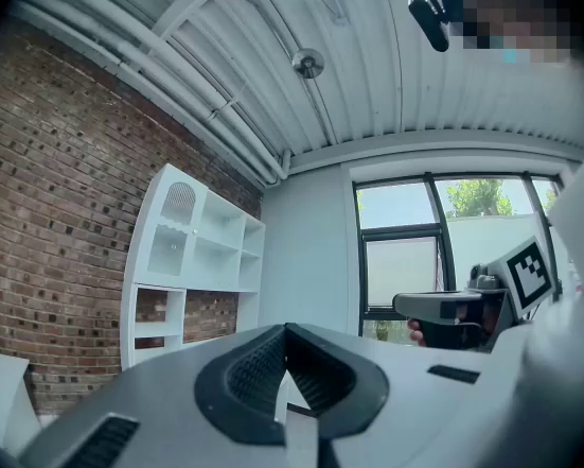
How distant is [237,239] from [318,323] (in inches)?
39.59

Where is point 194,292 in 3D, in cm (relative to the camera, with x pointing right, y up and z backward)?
(-74.7, -44.7, -105.4)

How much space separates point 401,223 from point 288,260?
50.28 inches

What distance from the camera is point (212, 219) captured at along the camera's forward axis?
3.957 feet

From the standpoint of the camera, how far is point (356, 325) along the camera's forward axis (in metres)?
1.168

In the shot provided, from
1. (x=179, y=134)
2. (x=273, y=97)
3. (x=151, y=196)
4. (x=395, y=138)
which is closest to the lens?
(x=151, y=196)

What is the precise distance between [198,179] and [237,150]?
0.454m

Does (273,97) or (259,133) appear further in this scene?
(259,133)

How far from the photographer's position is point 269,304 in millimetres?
1539

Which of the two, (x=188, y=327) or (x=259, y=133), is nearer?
(x=188, y=327)

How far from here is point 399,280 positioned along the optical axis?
143.3cm

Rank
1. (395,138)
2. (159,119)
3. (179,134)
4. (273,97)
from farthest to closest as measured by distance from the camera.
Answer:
1. (395,138)
2. (273,97)
3. (179,134)
4. (159,119)

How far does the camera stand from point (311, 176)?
6.035ft

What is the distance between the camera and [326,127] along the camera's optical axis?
4.870 ft

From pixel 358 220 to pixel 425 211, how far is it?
780 mm

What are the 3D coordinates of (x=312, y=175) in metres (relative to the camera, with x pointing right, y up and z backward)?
(0.242, 0.691, -1.838)

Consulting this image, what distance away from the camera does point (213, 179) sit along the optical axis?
1349 mm

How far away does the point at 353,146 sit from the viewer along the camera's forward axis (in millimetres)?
1569

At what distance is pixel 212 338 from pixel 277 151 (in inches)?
82.67

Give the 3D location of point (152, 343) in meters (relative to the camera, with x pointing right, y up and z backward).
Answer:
(-0.873, -0.685, -0.662)

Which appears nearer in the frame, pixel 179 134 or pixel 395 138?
pixel 179 134

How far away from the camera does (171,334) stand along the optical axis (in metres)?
0.603

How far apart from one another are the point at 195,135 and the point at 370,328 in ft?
8.236
